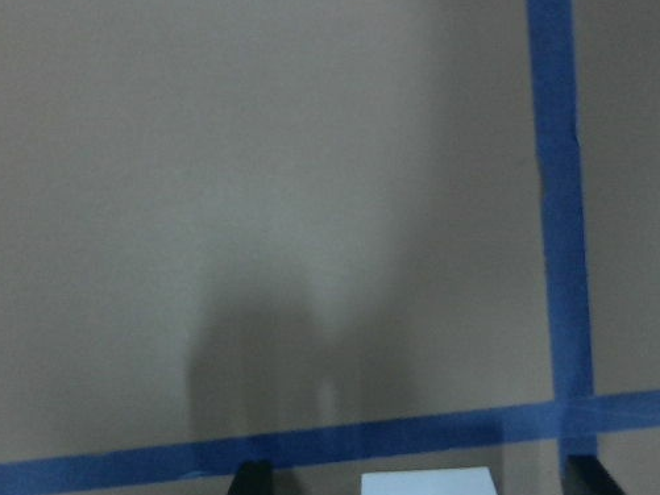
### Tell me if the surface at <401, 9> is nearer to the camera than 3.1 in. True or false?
False.

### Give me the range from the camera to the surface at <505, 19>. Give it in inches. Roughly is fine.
5 in.

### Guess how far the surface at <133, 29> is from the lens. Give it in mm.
145 mm.

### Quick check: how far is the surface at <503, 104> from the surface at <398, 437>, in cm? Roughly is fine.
9 cm.

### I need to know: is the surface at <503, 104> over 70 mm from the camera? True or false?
True.

